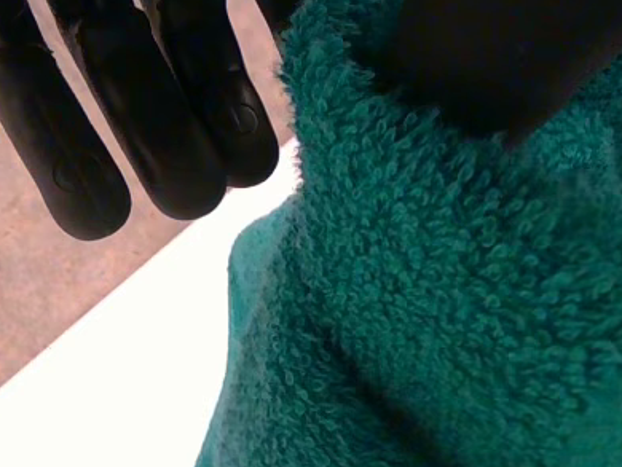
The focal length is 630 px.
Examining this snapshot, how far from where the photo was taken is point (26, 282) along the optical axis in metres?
0.641

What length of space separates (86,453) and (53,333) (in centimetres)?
27.9

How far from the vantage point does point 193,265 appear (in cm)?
60.0

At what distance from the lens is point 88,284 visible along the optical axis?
0.672 metres

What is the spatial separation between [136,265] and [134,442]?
326mm

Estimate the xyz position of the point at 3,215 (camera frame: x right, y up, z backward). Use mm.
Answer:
(-318, 18, -621)

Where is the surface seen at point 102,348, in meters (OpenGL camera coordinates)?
(-0.191, -0.106, -0.561)

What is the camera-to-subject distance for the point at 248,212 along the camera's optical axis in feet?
2.059

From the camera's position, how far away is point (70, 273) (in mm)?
662

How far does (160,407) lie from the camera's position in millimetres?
412

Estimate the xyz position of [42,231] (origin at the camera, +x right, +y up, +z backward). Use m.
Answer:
(-0.285, 0.002, -0.642)

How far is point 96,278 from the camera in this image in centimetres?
67.5

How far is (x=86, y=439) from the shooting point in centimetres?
43.4

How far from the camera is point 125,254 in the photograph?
68.6 centimetres
